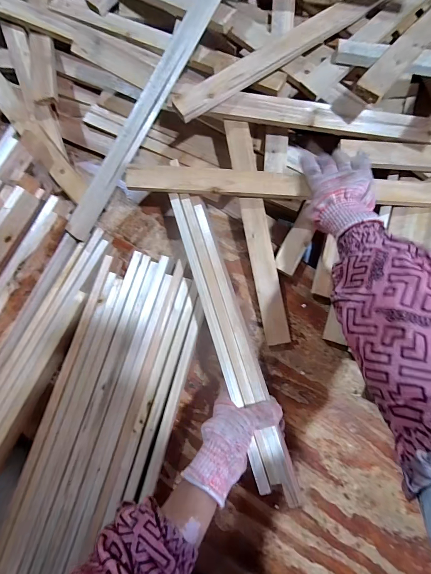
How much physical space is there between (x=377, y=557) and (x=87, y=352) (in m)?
0.540

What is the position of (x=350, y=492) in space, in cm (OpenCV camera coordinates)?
(21.2, 32.2, 45.5)

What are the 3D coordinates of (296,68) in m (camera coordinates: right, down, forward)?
(0.138, -0.372, 0.478)

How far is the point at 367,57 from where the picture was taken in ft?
1.427

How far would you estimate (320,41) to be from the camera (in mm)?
485

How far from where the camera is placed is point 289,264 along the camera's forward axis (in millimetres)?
499

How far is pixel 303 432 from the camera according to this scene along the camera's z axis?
0.473m

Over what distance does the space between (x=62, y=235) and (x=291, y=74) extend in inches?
18.82

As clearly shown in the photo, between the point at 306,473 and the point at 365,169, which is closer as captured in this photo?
the point at 365,169

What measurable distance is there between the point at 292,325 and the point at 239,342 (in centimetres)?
13.9

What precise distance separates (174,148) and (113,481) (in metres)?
0.564

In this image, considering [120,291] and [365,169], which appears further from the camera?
[120,291]

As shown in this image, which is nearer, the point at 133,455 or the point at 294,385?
the point at 133,455

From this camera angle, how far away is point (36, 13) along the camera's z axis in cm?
54.4

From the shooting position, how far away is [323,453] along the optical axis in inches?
18.34

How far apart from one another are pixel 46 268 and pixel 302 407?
488 millimetres

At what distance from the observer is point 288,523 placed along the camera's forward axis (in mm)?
450

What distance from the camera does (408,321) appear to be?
254 mm

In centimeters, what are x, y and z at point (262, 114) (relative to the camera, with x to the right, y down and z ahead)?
(7.7, -28.2, 46.5)

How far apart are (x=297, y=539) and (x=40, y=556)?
1.221 ft

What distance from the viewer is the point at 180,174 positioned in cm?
47.1
